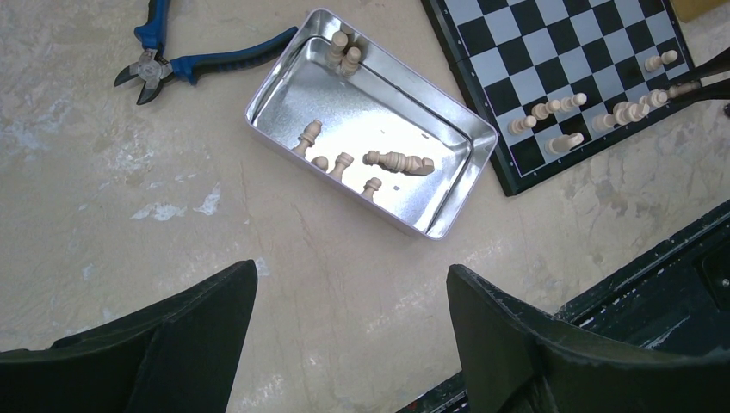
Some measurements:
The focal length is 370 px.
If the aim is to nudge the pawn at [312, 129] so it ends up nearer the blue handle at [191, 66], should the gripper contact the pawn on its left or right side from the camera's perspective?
Right.
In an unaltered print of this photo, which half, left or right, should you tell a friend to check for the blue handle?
Left.
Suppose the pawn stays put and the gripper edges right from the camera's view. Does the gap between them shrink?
No.
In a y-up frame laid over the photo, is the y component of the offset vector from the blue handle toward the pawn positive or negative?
Negative.
